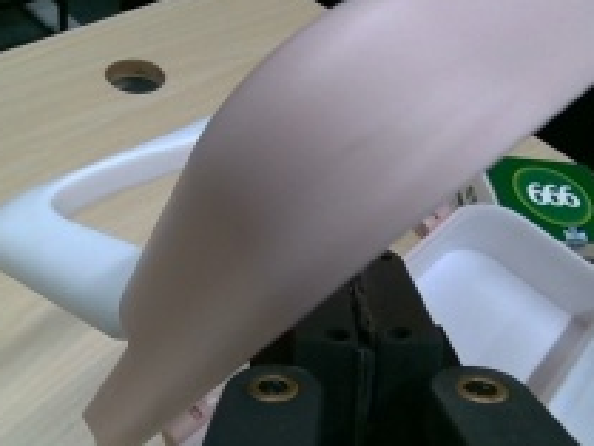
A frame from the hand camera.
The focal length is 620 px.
Prompt: Give me the depth of the spot at pixel (424, 259).
Response: approx. 0.283m

Prompt: From where this photo was taken, how far away is the spot at pixel (4, 342)?
Response: approx. 0.336m

Prompt: distance from camera to the spot at pixel (231, 66)?
Response: approx. 0.567m

Prompt: Between the spot at pixel (231, 66) and the spot at pixel (547, 191), what's the distance?
Response: approx. 0.301m

Prompt: How far from the spot at pixel (424, 259) is the spot at pixel (66, 419)?
Response: approx. 0.201m

Prompt: Are the camera and the spot at pixel (66, 419) separated by more than 0.45m?
Response: no

Prompt: 0.69m: is the spot at pixel (547, 191) farther than that from the camera?
Response: no

